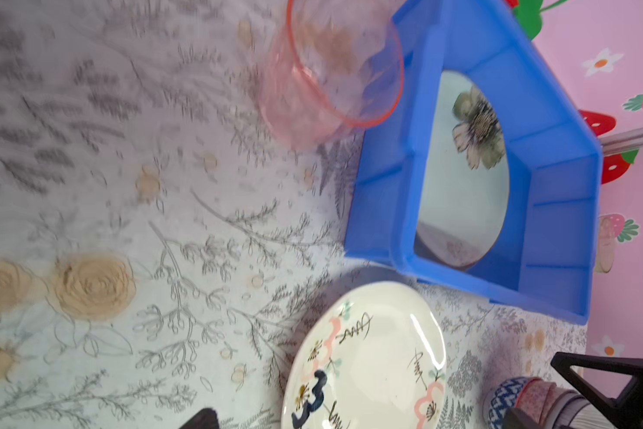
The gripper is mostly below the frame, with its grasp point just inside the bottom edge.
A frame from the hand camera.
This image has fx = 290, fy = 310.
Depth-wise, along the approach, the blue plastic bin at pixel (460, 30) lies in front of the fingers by 28 centimetres.
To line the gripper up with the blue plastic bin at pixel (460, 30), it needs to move 10 centimetres to the right.
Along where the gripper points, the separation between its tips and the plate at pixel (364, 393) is 14 centimetres.
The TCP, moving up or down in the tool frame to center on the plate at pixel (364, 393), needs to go 16 centimetres down.
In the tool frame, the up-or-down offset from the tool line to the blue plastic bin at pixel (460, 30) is 14 centimetres up.
